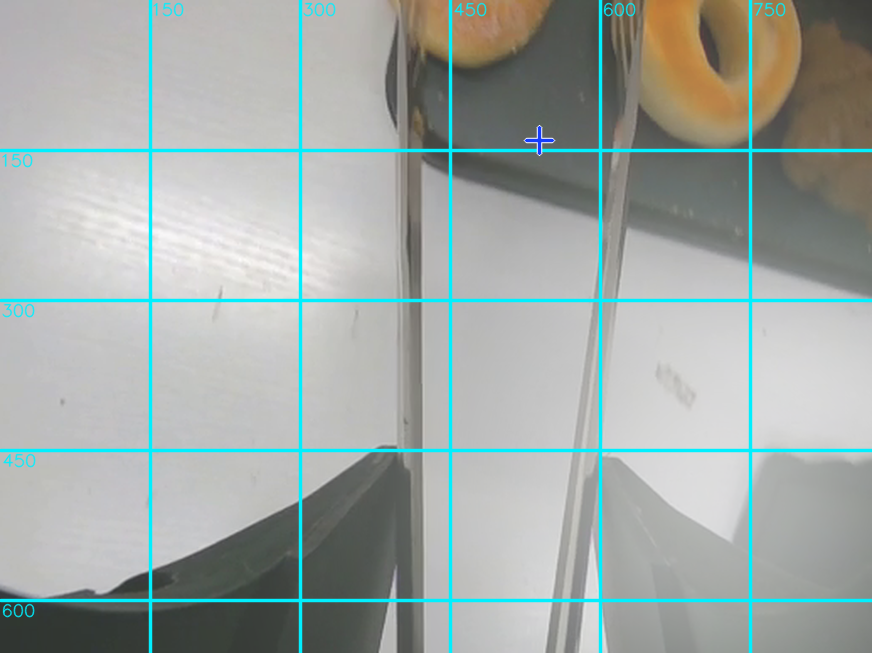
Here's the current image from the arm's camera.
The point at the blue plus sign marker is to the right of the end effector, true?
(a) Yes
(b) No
(a)
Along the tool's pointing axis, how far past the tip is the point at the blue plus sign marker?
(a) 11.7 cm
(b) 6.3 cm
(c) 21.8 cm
(c)
